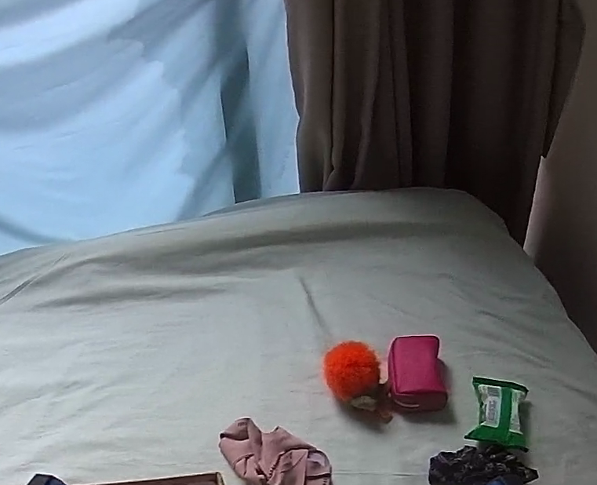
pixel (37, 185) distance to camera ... 102 cm
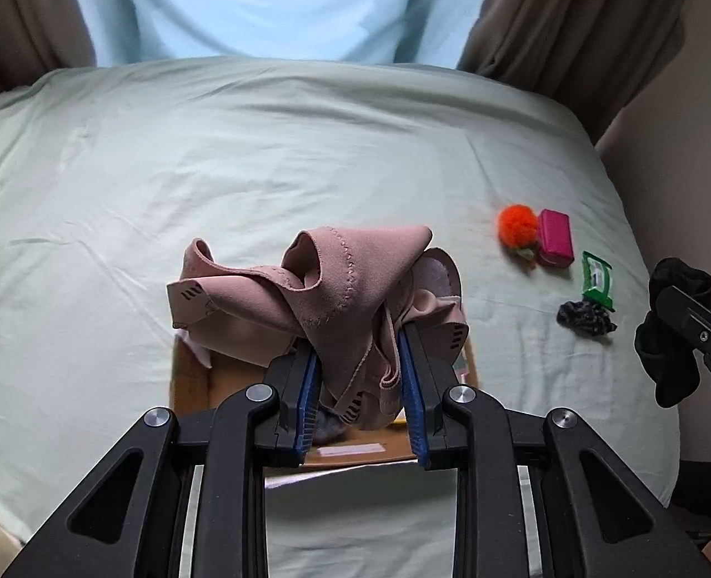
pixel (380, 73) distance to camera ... 61 cm
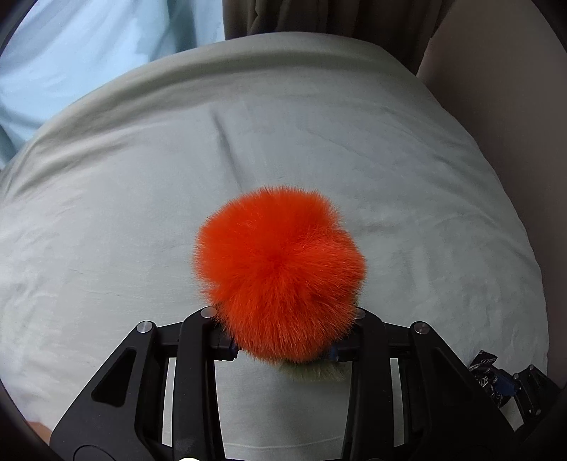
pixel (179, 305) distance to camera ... 14 cm
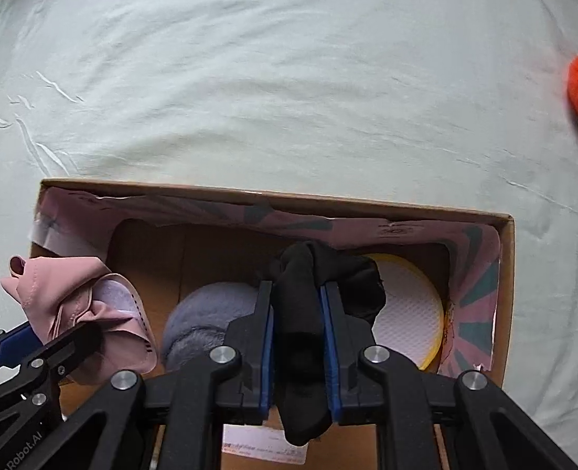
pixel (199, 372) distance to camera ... 7 cm
